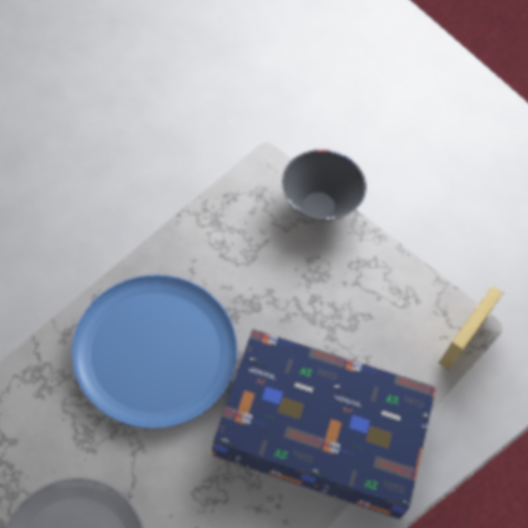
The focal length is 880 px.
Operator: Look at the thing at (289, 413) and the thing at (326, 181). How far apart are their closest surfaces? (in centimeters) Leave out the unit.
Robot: 14
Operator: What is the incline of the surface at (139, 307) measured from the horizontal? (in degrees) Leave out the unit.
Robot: 0
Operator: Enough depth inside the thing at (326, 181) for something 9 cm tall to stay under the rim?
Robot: No.
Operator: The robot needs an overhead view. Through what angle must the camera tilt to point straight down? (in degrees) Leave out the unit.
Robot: 29
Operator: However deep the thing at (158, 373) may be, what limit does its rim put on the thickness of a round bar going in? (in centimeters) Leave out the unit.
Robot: 16
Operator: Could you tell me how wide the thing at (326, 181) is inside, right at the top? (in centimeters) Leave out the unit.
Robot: 9
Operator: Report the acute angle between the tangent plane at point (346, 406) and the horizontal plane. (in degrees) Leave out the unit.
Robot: 0
